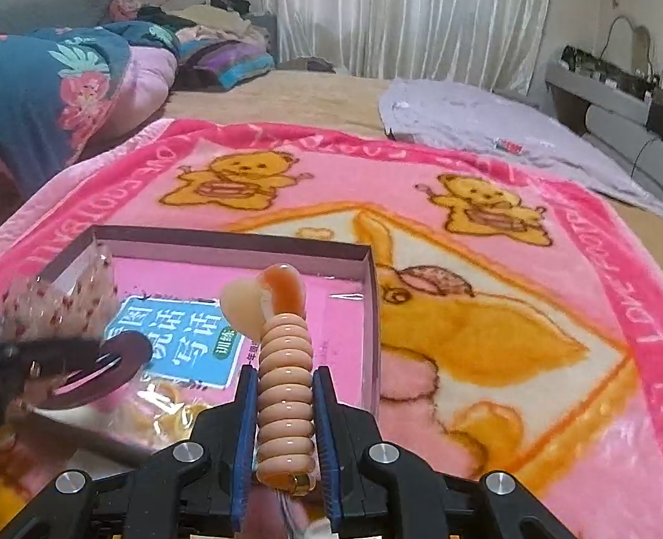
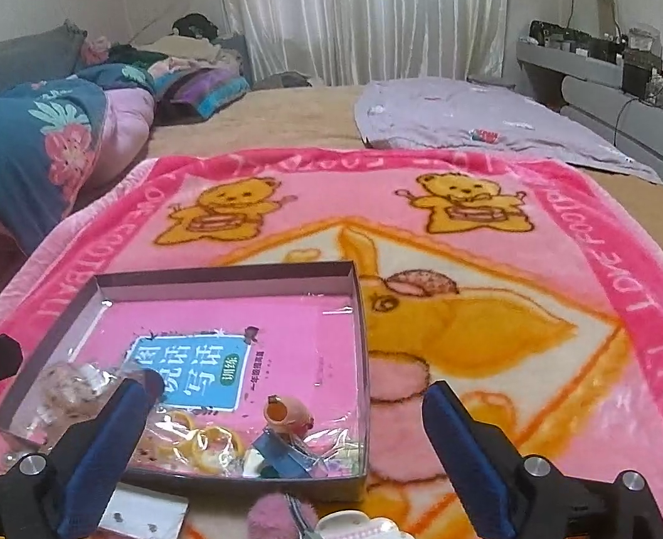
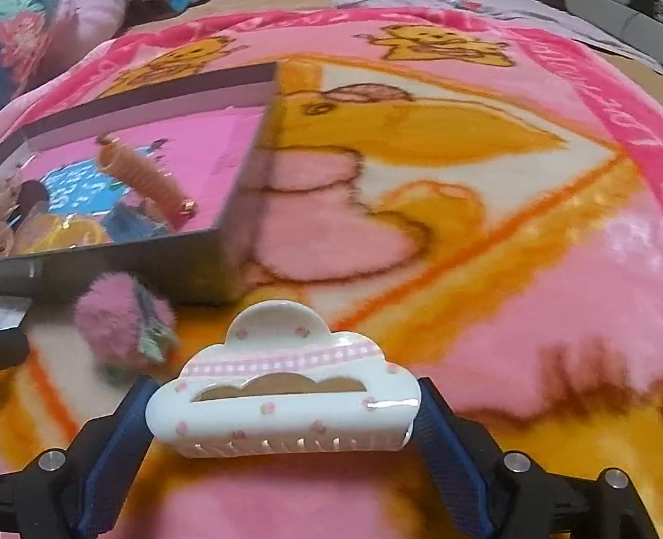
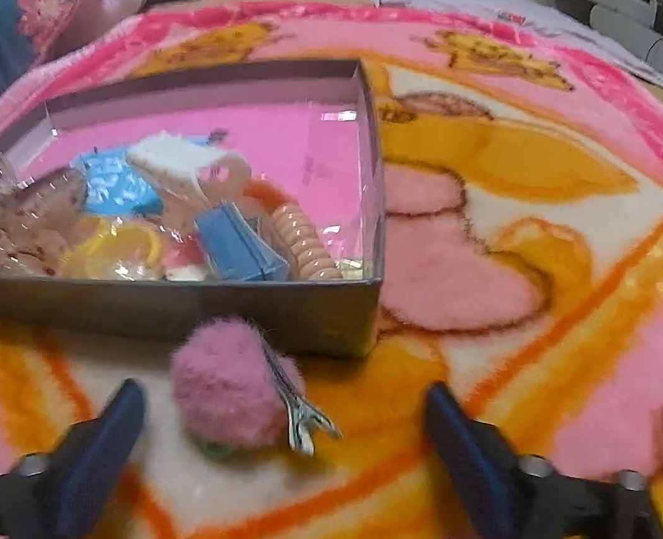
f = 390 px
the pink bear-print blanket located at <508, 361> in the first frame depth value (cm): 30
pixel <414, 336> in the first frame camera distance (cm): 32
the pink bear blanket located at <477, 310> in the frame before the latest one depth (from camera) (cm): 15
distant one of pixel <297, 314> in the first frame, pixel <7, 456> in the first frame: pixel <7, 456> in the first frame
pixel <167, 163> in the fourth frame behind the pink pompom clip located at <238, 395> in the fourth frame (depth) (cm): 6
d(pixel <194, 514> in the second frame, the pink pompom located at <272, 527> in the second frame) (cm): 7
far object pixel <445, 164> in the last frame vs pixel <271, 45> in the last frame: pixel <271, 45> in the last frame
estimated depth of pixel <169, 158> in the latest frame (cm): 15
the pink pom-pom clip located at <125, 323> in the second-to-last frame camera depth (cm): 12
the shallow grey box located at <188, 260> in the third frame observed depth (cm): 14
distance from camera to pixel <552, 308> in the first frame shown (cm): 35
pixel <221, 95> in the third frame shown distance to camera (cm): 30
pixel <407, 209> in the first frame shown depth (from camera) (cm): 50
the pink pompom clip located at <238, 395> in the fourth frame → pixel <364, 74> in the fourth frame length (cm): 22
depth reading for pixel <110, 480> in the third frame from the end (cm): 8
